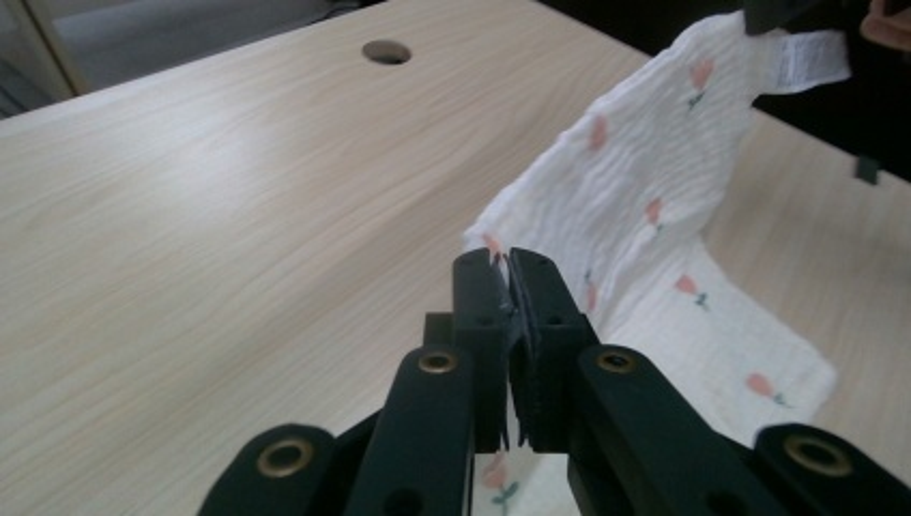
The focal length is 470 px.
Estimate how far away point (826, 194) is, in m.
0.419
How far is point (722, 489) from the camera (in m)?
0.049
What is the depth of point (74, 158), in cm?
31.7
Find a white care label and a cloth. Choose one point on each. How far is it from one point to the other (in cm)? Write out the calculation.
White care label: at (815, 50), depth ≈ 25.3 cm
Cloth: at (750, 368), depth ≈ 29.1 cm
Offset in the image plane ≈ 18.3 cm
Depth offset = 29.1 − 25.3 = 3.8 cm
Straight-line distance = √(offset in the image plane² + depth offset²) = √(18.3² + 3.8²) = 18.7 cm
